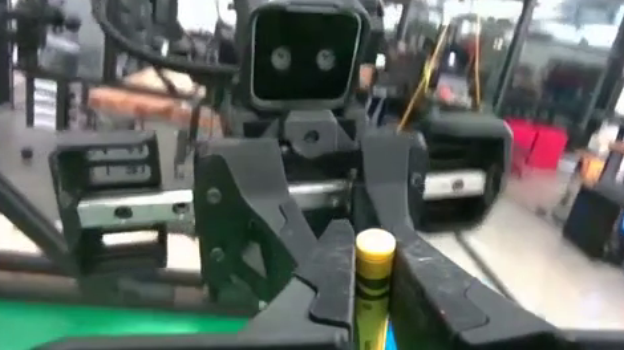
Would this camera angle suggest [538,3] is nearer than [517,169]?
Yes

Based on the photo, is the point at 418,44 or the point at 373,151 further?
the point at 418,44

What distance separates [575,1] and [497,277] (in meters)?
3.283

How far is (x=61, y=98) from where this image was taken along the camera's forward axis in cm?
157.8

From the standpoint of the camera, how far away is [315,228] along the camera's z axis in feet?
0.613

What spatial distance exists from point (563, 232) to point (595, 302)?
41.34 inches

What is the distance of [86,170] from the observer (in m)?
0.167

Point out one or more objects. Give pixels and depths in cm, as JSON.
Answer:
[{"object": "gold-yellow crayon", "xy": [371, 324], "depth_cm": 9.5}]

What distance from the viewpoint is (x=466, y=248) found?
9.474 ft

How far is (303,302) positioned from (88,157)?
0.429 ft

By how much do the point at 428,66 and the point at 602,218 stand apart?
81.58 inches

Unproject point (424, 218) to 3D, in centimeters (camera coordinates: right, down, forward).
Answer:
(5.5, 2.1, 20.9)

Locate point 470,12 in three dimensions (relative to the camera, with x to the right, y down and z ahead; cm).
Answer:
(155.0, -158.7, 410.4)

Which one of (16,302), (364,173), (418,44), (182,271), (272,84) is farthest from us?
(418,44)

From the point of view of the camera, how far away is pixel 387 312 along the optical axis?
0.097 meters

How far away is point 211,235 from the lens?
0.525ft

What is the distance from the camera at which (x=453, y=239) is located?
3002mm

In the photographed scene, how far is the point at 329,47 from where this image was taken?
179 millimetres
